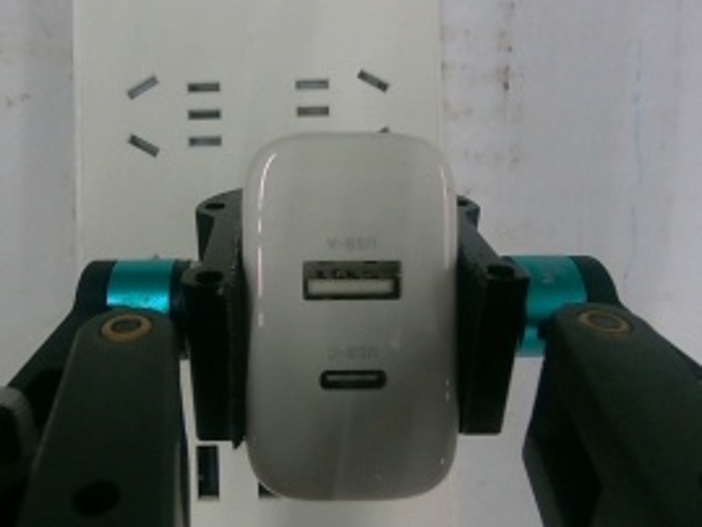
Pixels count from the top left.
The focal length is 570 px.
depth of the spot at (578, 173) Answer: 170 mm
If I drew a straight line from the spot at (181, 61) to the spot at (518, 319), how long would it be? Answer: 93 mm
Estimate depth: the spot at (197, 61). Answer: 128 mm
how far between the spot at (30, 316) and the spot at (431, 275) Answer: 118 mm
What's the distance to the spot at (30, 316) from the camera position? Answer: 150 mm
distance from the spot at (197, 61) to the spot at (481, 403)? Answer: 96 mm
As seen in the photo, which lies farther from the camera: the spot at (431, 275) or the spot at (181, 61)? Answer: The spot at (181, 61)
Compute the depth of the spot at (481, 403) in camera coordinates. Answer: 95 mm
